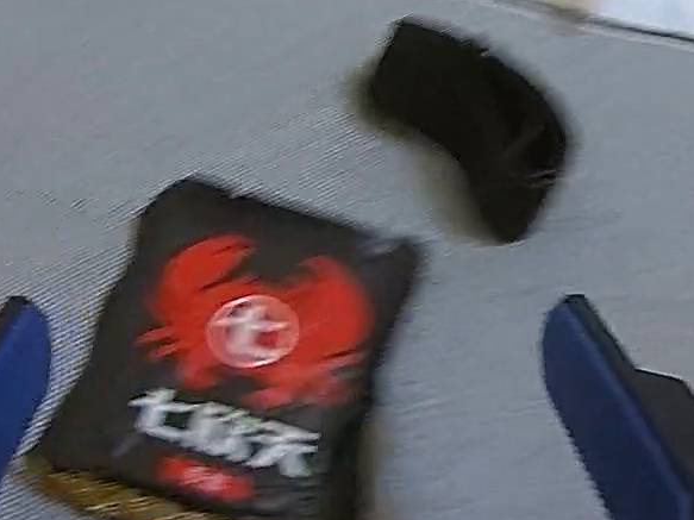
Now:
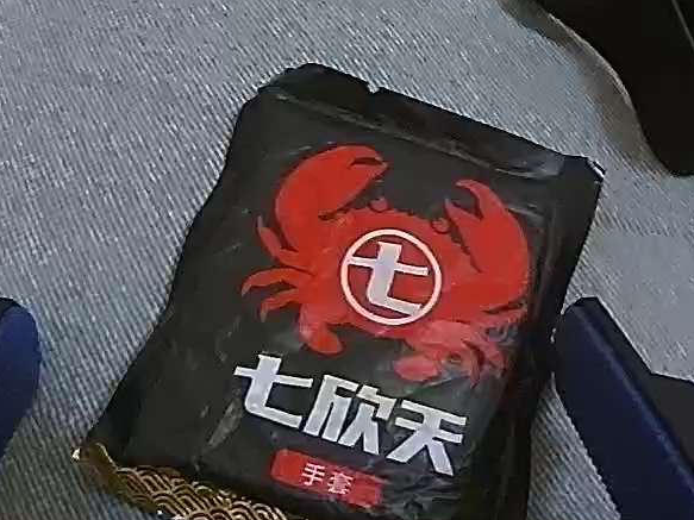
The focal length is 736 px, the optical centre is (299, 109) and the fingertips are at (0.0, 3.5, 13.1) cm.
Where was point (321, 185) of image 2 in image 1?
[199, 266]
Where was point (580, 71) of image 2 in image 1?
[416, 163]
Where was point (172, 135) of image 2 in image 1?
[87, 233]
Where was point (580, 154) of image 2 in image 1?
[406, 233]
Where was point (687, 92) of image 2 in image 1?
[495, 176]
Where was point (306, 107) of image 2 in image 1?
[190, 207]
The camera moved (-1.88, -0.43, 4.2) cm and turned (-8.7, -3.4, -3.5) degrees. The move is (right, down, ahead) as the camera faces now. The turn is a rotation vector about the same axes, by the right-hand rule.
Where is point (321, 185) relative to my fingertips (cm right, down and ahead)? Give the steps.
In image 1: (199, 266)
Lens distortion: small
With the camera's turn undone = (199, 266) rotated by (8.7, 3.4, 3.5) degrees = (239, 147)
Shift in x = 239 - 321 = -82 px
Pixels from centre = 239 - 299 = -60 px
Depth = (focal length * move right - pixels from centre * move ahead) / shift = (736 * (-1.88) - (-60) * 4.2) / (-82) = (-1383.68 - (-252)) / (-82) = -1131.68 / (-82) = 13.8 cm
Right of the camera = (x - centre x) * depth / focal length = (321 - 299) * 13.8 / 736 = 0.4 cm
Down from the camera = (y - centre y) * depth / focal length = (185 - 109) * 13.8 / 736 = 1.4 cm
Offset = (right, down, depth) - fingertips = (0.4, 1.4, 13.8) - (0.0, 3.5, 13.1) = (0.4, -2.1, 0.7) cm
Would the fingertips close on that exact spot? maybe
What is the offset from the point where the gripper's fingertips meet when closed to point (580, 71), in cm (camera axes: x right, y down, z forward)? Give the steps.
In image 1: (416, 163)
Lens distortion: too large to triangulate
Depth: about 15.8 cm
Right of the camera: about 6.4 cm
Down from the camera: about -0.9 cm
Offset = (right, down, depth) - fingertips = (6.4, -0.9, 15.8) - (0.0, 3.5, 13.1) = (6.4, -4.4, 2.7) cm
Would the fingertips close on that exact spot? no
